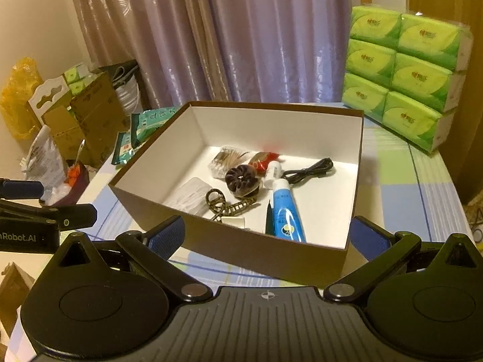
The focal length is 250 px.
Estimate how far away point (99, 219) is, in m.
0.423
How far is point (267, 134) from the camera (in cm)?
47.3
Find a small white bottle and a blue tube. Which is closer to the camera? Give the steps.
Small white bottle: at (274, 171), depth ≈ 43.0 cm
Blue tube: at (287, 224), depth ≈ 35.8 cm
Compare the depths: 35.8 < 43.0
Closer to the camera: blue tube
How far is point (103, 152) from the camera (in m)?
1.109
